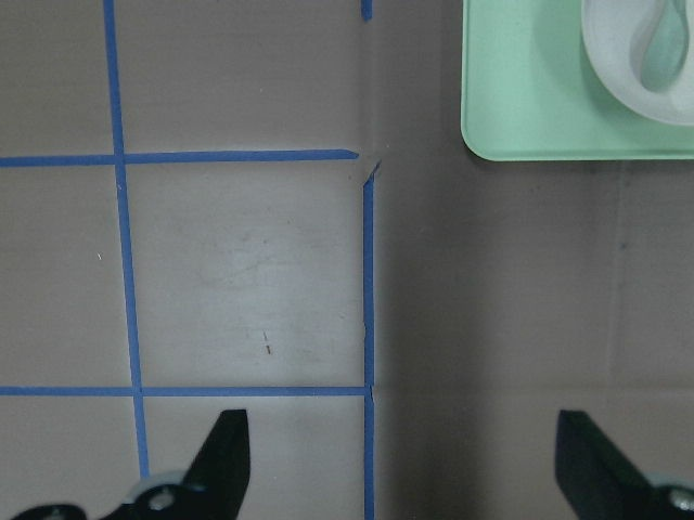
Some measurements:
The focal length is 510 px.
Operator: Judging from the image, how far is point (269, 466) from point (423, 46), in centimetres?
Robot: 45.2 cm.
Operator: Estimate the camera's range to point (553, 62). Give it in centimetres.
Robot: 46.8 cm.
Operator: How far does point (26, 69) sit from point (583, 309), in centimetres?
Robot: 59.1 cm.
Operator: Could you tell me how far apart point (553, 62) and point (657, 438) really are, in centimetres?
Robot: 39.4 cm.
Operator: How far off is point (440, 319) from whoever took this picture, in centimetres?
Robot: 50.9 cm.
